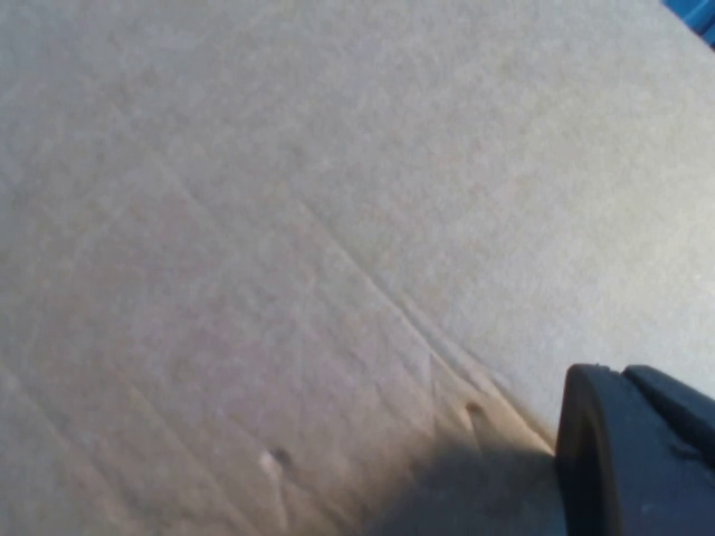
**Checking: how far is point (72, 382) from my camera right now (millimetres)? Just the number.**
100

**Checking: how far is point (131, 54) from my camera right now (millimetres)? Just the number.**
131

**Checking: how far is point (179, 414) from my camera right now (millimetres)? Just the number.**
103

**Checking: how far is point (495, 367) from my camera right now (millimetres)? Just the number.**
128

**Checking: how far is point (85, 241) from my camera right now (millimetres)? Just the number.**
110

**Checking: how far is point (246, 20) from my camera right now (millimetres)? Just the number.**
145

